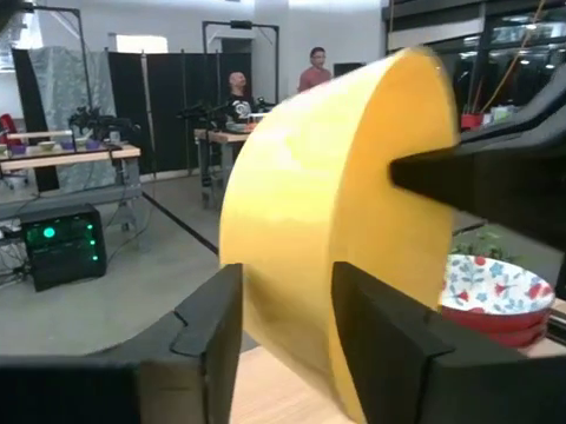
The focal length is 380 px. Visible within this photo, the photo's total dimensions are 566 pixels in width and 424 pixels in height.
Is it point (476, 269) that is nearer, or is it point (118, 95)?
point (476, 269)

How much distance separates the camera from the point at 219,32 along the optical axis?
15.052 ft

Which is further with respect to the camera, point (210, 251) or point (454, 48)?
point (454, 48)

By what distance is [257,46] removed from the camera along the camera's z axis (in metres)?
4.775

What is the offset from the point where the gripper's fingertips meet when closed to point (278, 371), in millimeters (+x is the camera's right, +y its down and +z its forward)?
(-7, 130, 246)

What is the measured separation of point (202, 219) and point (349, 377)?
3911 mm

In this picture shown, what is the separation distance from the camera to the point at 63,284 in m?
2.497

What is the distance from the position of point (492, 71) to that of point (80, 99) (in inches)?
184.53

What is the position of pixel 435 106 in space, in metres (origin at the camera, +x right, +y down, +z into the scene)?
(0.058, -0.040, 0.150)

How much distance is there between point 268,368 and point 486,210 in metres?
0.269

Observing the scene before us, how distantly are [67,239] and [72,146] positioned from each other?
2.401ft

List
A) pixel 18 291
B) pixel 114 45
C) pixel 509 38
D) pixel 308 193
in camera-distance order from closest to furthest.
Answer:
pixel 308 193, pixel 18 291, pixel 114 45, pixel 509 38

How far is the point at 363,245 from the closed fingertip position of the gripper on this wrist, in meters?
0.079

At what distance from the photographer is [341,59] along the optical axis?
517.0 cm

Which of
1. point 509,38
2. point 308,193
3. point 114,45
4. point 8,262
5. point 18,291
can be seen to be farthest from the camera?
point 509,38

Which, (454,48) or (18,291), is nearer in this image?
(18,291)

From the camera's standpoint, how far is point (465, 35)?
4730 millimetres

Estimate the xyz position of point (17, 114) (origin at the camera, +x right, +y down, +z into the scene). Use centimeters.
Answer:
(-279.2, -102.2, 379.5)

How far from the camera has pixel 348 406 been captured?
4.05 inches

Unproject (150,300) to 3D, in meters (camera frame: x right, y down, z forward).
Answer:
(-0.838, 0.562, 2.344)

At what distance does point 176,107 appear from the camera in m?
4.656

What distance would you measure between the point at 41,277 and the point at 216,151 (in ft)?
7.788

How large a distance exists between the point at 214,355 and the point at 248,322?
4.8cm

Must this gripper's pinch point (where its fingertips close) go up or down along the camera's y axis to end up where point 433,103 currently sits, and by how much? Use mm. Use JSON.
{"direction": "up", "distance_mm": 61}

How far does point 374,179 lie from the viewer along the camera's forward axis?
0.176m

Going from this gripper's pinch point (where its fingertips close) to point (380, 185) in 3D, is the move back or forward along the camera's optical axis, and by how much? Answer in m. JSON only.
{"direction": "forward", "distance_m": 0.068}

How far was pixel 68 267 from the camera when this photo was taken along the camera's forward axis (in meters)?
2.501
